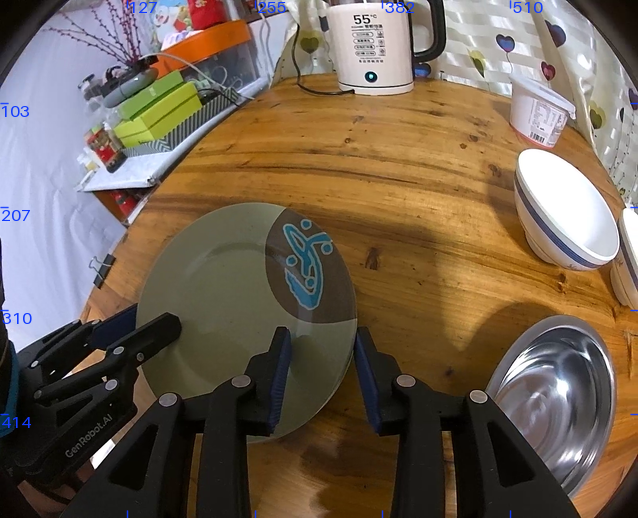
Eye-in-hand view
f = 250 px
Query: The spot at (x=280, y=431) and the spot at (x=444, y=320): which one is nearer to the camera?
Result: the spot at (x=280, y=431)
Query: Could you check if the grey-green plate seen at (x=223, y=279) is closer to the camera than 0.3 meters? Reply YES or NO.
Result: YES
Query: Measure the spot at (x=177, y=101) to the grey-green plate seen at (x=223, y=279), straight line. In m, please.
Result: 0.485 meters
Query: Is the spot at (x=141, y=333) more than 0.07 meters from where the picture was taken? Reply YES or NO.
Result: YES
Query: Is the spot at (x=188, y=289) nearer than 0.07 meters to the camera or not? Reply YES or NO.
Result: NO
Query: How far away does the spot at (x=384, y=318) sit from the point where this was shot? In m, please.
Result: 0.152 meters
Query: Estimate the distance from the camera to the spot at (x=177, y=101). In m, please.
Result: 0.363 meters
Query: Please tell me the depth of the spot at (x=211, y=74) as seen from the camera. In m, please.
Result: 0.426 meters
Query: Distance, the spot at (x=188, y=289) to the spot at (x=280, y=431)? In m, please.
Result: 0.110 meters
